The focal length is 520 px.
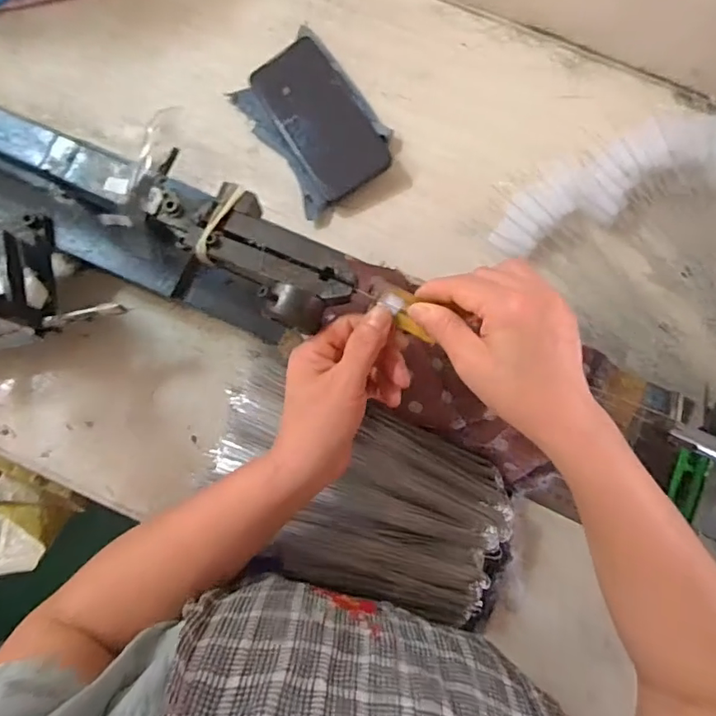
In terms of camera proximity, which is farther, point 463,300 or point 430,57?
point 430,57

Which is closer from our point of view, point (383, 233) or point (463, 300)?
point (463, 300)

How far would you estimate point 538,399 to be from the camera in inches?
11.27

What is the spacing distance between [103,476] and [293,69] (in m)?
0.435

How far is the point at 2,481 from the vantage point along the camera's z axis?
0.556m

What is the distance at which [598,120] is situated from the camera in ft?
1.638

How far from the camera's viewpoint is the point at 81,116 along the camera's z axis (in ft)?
1.749

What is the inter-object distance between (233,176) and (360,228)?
14.1cm

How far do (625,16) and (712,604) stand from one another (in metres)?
0.523

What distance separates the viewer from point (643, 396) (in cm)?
44.7

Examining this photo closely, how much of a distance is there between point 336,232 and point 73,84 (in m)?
0.313

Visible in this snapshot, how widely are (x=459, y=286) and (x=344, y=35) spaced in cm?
38.2

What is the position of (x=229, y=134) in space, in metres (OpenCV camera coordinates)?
(-0.131, -0.229, 0.534)

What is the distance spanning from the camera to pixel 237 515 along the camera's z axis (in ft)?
1.088

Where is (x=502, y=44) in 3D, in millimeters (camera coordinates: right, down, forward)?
(152, -328, 549)

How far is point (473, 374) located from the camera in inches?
11.86

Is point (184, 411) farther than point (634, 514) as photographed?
Yes

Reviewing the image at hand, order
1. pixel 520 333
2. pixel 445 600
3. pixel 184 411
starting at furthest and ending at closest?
pixel 184 411, pixel 445 600, pixel 520 333

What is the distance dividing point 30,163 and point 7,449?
0.279 m

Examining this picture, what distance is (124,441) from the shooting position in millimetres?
500

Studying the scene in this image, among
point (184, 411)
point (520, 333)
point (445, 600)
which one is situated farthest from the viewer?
point (184, 411)

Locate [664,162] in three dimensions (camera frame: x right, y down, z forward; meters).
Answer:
(0.286, -0.183, 0.488)

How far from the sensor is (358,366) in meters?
0.332
